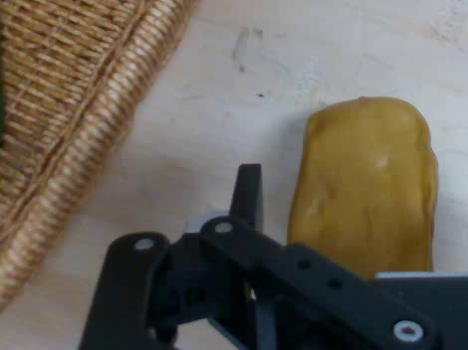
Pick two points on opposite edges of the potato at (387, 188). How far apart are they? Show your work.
Real span ≈ 4.9 cm
Edges: (298, 181), (436, 192)
Span in the image = √((436 - 298)² + (192 - 181)²) = 138 px
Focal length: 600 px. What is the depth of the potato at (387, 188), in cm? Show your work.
Distance = focal length · real span / span in the image = 600 · 4.9 / 138 = 21.3 cm
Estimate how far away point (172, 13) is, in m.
0.197
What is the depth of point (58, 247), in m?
0.250
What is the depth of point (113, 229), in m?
0.251
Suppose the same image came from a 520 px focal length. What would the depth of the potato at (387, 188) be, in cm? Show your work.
Distance = focal length · real span / span in the image = 520 · 4.9 / 138 = 18.5 cm
